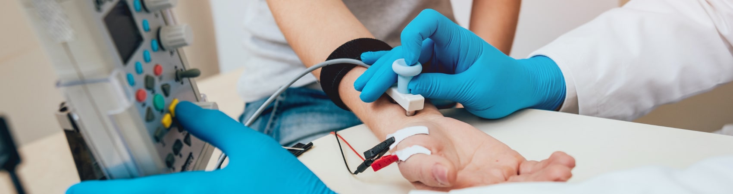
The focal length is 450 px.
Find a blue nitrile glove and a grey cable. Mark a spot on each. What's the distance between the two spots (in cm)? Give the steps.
Blue nitrile glove: pixel (464, 71), depth ≈ 43.2 cm
Grey cable: pixel (286, 88), depth ≈ 41.2 cm
Difference in the image plane ≈ 16.9 cm
Depth difference = 43.2 - 41.2 = 2.0 cm
Total distance = sqrt(difference in the image plane^2 + depth difference^2) = sqrt(16.9^2 + 2.0^2) = 17.0 cm
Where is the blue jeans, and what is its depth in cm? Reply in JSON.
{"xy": [299, 116], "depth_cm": 55.9}
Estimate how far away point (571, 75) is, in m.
0.47
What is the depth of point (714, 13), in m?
0.50
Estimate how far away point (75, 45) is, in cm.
24.4
